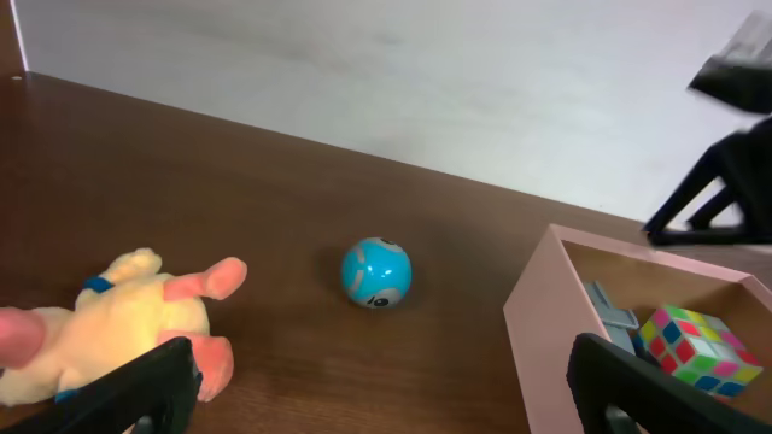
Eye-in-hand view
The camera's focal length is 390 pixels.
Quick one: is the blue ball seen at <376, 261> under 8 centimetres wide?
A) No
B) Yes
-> B)
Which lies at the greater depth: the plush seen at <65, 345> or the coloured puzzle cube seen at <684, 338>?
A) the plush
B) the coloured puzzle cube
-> B)
